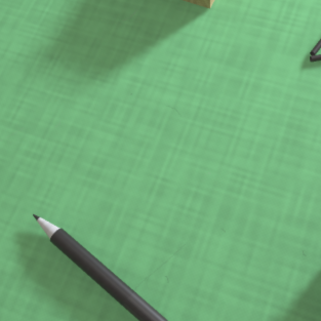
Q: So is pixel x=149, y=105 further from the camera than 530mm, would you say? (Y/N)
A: N
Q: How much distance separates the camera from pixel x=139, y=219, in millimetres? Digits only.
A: 238
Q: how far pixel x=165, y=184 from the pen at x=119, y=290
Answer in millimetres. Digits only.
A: 60
